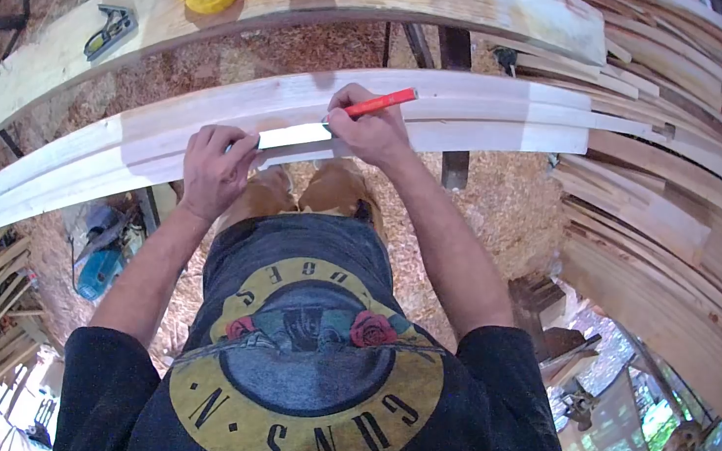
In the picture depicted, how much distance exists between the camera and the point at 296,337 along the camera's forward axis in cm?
24.6

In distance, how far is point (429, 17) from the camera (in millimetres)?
354

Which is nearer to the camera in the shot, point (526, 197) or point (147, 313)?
point (147, 313)

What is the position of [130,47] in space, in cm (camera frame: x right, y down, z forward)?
(-31.3, -26.2, 27.9)

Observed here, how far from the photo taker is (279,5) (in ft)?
1.012

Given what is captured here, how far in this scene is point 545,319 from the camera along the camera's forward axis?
156.7cm

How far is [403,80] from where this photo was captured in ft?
1.379

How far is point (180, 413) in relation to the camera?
0.147 meters

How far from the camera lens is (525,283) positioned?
1642 mm

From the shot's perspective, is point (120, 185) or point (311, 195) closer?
point (120, 185)

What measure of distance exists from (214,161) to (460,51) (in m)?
0.434

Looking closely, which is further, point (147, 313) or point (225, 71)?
point (225, 71)

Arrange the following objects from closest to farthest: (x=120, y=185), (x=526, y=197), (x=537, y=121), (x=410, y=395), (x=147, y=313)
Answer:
(x=410, y=395), (x=147, y=313), (x=120, y=185), (x=537, y=121), (x=526, y=197)

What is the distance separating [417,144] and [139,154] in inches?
17.78

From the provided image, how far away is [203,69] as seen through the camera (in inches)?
38.62

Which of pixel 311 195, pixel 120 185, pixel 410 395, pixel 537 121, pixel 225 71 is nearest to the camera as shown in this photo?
pixel 410 395

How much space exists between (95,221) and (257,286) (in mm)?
643

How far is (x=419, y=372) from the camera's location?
223 millimetres

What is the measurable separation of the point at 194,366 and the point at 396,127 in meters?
0.329

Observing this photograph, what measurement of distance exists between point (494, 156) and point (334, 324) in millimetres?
1362

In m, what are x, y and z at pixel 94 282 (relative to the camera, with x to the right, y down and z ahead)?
(-0.568, 0.119, 0.456)

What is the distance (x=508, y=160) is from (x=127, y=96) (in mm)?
1808

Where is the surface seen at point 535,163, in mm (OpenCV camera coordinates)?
(927, -329, 1387)
